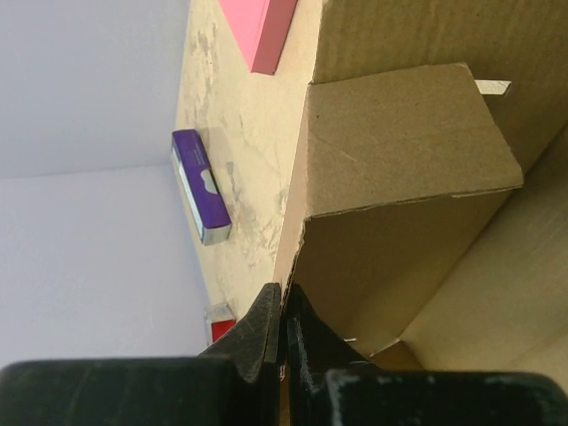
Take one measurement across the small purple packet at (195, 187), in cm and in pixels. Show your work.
True size: about 4.7 cm
Edge pixels: (185, 191), (214, 180)
Apparent size = sqrt((214 - 185)^2 + (191 - 180)^2) = 31 px
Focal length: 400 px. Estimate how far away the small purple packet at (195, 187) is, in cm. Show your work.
Distance from the camera = focal length * true size / apparent size = 400 * 4.7 / 31 = 60.6 cm
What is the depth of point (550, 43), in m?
0.113
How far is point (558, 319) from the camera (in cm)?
16.1
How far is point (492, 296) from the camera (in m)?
0.188
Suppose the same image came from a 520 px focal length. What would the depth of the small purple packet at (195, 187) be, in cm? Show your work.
Distance from the camera = focal length * true size / apparent size = 520 * 4.7 / 31 = 78.8 cm
